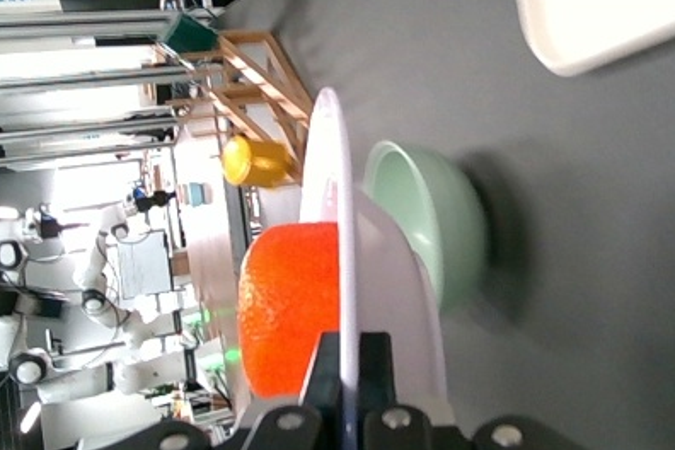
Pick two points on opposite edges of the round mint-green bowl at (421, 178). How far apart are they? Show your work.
True span ≈ 11.8 cm
Edge pixels: (388, 140), (477, 281)
Span in the image = √((477 − 388)² + (281 − 140)²) = 167 px
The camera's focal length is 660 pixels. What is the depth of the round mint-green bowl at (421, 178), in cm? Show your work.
Depth = focal length × true span / span in the image = 660 × 11.8 / 167 = 46.6 cm
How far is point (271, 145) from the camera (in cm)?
92.9
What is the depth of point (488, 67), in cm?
44.9
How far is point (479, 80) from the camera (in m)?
0.46
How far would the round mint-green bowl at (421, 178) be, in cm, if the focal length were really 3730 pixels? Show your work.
Depth = focal length × true span / span in the image = 3730 × 11.8 / 167 = 263.6 cm
